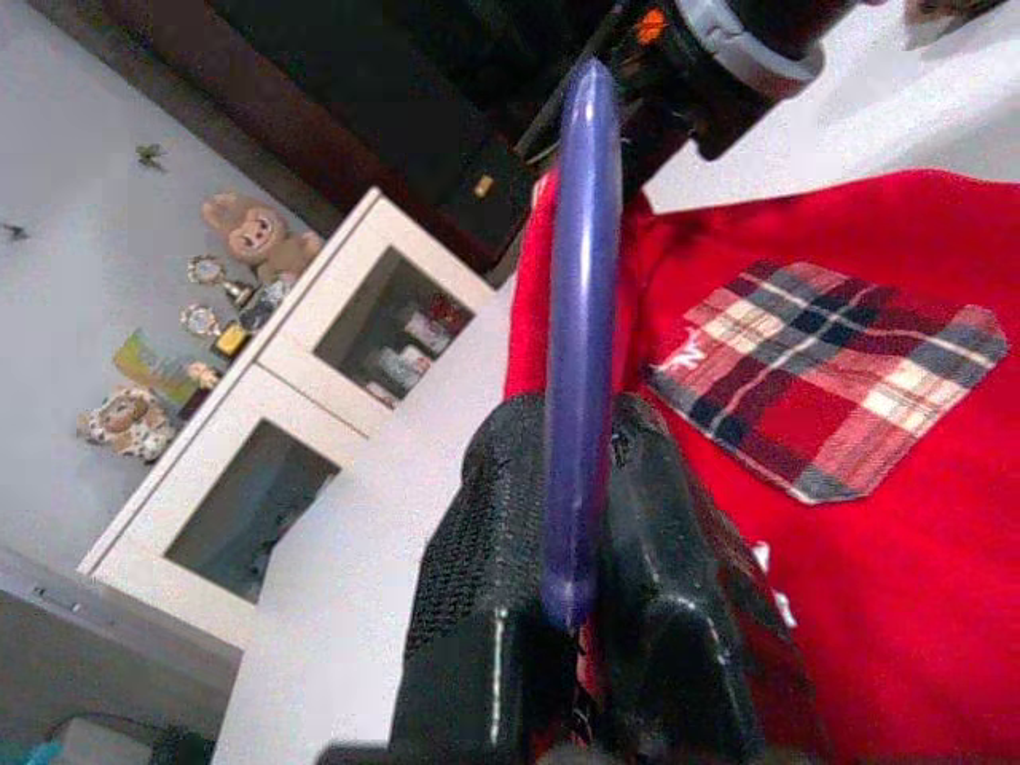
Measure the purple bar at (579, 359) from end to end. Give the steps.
Real size ≈ 5.2 cm
Endpoints: (565, 628), (596, 60)
Size in pixels = √((596 - 565)² + (628 - 60)²) = 569 px
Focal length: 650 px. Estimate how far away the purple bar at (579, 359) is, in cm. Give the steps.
Distance = focal length × real size / size in pixels = 650 × 5.2 / 569 = 5.9 cm
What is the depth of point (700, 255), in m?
0.304
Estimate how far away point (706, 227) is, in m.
0.307
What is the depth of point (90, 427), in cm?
118.5
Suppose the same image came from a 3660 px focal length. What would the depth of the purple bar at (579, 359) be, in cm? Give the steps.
Distance = focal length × real size / size in pixels = 3660 × 5.2 / 569 = 33.4 cm
